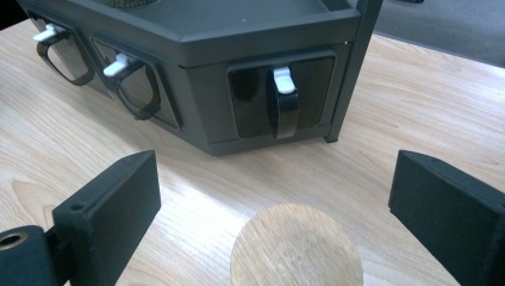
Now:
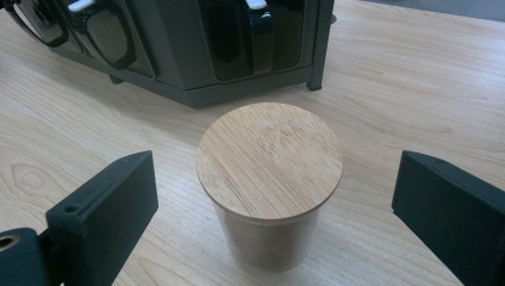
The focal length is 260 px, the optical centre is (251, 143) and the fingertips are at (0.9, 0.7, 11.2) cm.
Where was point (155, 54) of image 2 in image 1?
[181, 112]
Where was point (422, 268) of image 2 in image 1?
out of view
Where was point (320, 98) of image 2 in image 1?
[336, 152]
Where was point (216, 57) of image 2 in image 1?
[240, 120]
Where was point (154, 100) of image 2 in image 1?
[175, 142]
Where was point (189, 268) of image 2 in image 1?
out of view
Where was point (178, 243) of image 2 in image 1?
out of view
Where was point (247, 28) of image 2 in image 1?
[273, 102]
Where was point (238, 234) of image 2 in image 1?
out of view
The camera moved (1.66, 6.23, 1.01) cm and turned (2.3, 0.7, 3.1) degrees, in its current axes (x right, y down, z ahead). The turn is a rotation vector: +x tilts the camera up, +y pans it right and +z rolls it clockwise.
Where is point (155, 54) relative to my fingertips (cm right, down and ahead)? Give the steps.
Same point in image 1: (181, 112)
Lens distortion: small
Corrected for the turn = (181, 112) rotated by (-2.3, -0.7, -3.1) degrees = (177, 126)
Parallax in y = 126 - 54 = 72 px
Pixels from centre = 126 - 143 = -17 px
Depth = (focal length · move down - pixels from centre · move ahead) / parallax = (260 · 6.23 - (-17) · 1.01) / 72 = (1619.8 - (-17.17)) / 72 = 1636.97 / 72 = 22.7 cm
Right of the camera = (x - centre x) · depth / focal length = (155 - 251) · 22.7 / 260 = -8.4 cm
Down from the camera = (y - centre y) · depth / focal length = (54 - 143) · 22.7 / 260 = -7.8 cm
From the fingertips = (right, down, depth) - fingertips = (-8.4, -7.8, 22.7) - (0.9, 0.7, 11.2) = (-9.3, -8.5, 11.5) cm
Between the fingers? no
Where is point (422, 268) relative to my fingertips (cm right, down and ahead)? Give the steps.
Same point in image 1: out of view, so can't triangulate
Depth by eye ≈ 16.2 cm
Right of the camera = (x - centre x) · depth / focal length = (422 - 251) · 16.2 / 260 = 10.7 cm
Down from the camera = (y - centre y) · depth / focal length = (268 - 143) · 16.2 / 260 = 7.8 cm
From the fingertips = (right, down, depth) - fingertips = (10.7, 7.8, 16.2) - (0.9, 0.7, 11.2) = (9.8, 7.1, 5.0) cm
Between the fingers? no
